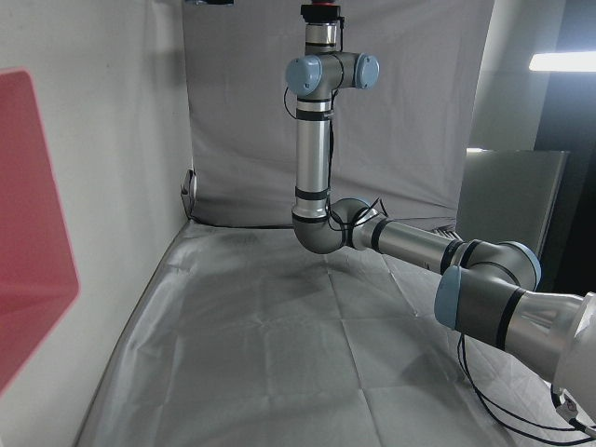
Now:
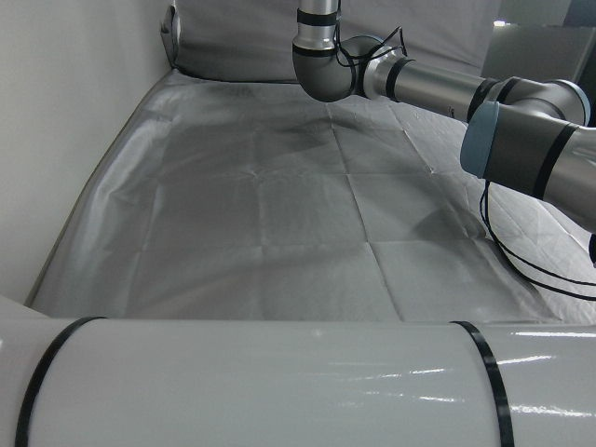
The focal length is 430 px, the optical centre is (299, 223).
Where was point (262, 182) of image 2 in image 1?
[267, 331]
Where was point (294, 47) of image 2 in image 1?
[294, 214]
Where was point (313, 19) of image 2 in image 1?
[308, 195]
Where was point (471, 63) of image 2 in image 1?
[447, 206]
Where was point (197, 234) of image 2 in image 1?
[212, 385]
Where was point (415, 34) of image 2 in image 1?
[396, 186]
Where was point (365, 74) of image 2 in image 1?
[353, 233]
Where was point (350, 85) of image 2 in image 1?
[341, 241]
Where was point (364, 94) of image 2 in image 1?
[353, 246]
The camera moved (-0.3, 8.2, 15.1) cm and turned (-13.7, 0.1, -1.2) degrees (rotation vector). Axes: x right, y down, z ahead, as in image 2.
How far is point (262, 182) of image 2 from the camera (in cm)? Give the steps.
Same point in image 1: (267, 331)
Lens distortion: small
Corrected for the turn = (267, 331) rotated by (13.7, -0.1, 1.2) degrees = (266, 225)
Shift in y = 225 − 182 = 43 px
Pixels from centre = 225 − 223 = 2 px
Depth = (focal length × move down − pixels from centre × move ahead) ÷ shift = (430 × 8.2 − 2 × 15.1) ÷ 43 = (3526 − 30.2) ÷ 43 = 3495.8 ÷ 43 = 81.3 cm
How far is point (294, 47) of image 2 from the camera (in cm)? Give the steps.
Same point in image 1: (294, 214)
Lens distortion: small
Corrected for the turn = (294, 214) rotated by (13.7, -0.1, 1.2) degrees = (294, 108)
Shift in y = 108 − 47 = 61 px
Pixels from centre = 108 − 223 = -115 px
Depth = (focal length × move down − pixels from centre × move ahead) ÷ shift = (430 × 8.2 − (-115) × 15.1) ÷ 61 = (3526 − (-1736.5)) ÷ 61 = 5262.5 ÷ 61 = 86.3 cm
